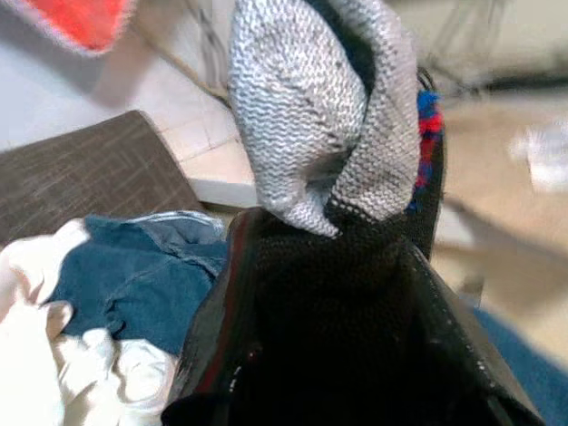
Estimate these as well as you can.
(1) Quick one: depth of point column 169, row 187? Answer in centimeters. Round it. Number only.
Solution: 46
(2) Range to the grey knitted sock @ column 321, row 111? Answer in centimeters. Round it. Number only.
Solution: 6
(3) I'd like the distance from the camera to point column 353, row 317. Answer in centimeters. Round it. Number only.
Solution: 7
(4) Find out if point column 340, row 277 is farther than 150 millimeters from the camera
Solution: nope
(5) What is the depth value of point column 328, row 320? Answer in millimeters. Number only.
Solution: 65
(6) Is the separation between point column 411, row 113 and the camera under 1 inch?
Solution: nope
